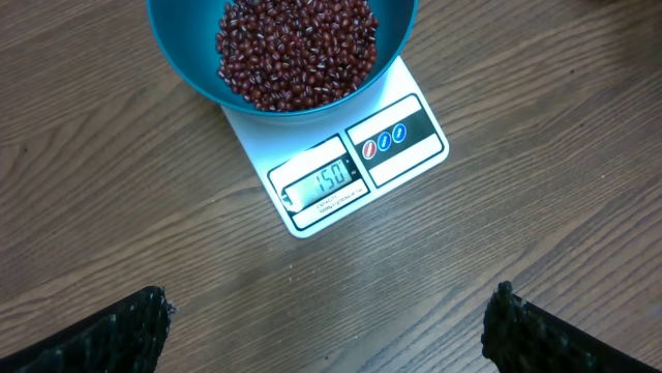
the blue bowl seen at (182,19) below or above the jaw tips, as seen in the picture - Above
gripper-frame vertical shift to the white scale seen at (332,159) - Down by 1.1 in
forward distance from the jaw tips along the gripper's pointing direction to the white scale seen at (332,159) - 7.4 in
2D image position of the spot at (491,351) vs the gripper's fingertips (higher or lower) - Lower
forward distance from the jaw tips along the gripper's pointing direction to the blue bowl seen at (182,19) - 7.3 in
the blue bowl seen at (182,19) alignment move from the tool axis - Left by 4.0 in and up by 3.0 in
